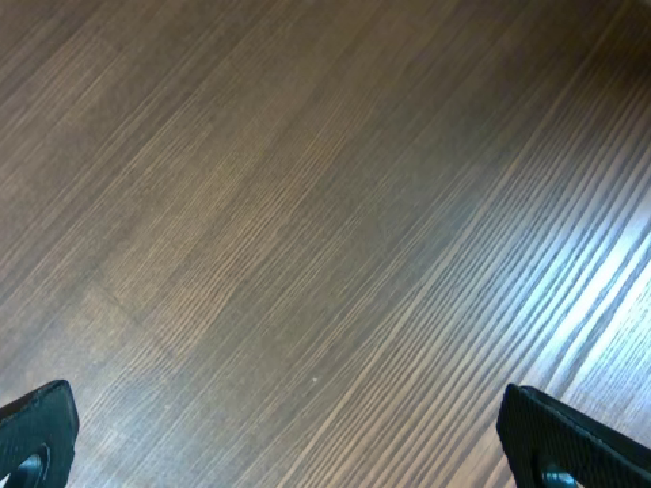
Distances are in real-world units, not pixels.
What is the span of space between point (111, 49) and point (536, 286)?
0.42 m

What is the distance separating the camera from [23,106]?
0.37m

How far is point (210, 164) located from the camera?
14.65 inches

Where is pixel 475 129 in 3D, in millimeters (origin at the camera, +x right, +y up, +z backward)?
(129, 99, -389)

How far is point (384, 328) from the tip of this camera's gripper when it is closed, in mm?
276

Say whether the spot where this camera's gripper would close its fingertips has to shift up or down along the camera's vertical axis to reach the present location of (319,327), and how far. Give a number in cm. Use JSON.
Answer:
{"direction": "down", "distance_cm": 3.4}

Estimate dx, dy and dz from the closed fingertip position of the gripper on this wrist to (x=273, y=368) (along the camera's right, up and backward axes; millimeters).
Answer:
(-37, -66, -259)

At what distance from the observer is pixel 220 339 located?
35.5 centimetres

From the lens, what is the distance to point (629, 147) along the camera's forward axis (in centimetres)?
39.4

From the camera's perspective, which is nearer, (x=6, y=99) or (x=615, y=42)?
(x=6, y=99)

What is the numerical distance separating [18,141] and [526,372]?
1.549 feet

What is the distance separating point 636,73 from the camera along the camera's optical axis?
15.89 inches

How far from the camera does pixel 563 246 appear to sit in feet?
1.25

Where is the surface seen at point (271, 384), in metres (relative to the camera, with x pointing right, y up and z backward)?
(-0.044, -0.113, -0.352)

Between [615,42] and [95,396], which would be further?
[615,42]

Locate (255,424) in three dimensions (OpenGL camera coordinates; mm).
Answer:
(-56, -144, -348)

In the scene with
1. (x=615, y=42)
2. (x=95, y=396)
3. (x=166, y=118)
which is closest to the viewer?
(x=95, y=396)

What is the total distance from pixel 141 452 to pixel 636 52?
1.789 ft

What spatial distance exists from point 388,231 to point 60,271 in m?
0.28

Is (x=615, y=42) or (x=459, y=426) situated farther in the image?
(x=615, y=42)

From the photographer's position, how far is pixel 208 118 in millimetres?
377

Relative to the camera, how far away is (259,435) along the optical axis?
0.35m

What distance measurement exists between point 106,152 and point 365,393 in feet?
0.98

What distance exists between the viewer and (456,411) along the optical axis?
0.36 meters

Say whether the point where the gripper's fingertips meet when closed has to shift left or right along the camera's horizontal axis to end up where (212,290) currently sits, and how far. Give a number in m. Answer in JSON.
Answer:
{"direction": "left", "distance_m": 0.088}

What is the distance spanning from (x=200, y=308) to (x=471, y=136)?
0.897ft

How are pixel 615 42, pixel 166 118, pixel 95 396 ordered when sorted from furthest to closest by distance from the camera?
pixel 615 42 > pixel 166 118 > pixel 95 396
